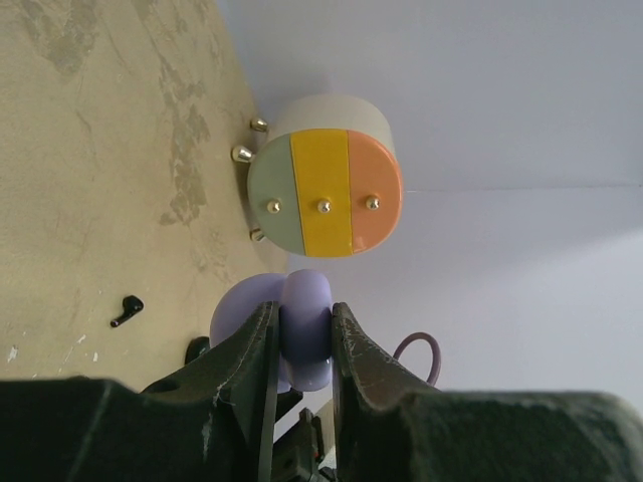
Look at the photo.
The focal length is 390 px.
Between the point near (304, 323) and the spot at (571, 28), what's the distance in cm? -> 68.3
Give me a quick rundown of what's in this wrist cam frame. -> A dark two-fingered gripper is at the bottom with a smooth lavender object between its fingertips. Beyond it, a rounded cabinet with three coloured front panels and metal knobs sits on a worn tan surface, near a small black earbud-like piece. Plain pale walls fill the right side.
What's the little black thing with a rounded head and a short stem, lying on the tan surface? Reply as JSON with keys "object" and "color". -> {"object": "what looks like a wireless earbud", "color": "black"}
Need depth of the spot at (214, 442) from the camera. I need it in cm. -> 6.1
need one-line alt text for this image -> Robot gripper with a lavender object at its fingertips, near a small rounded cabinet on a stained tan surface.
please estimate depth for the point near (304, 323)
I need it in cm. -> 13.8
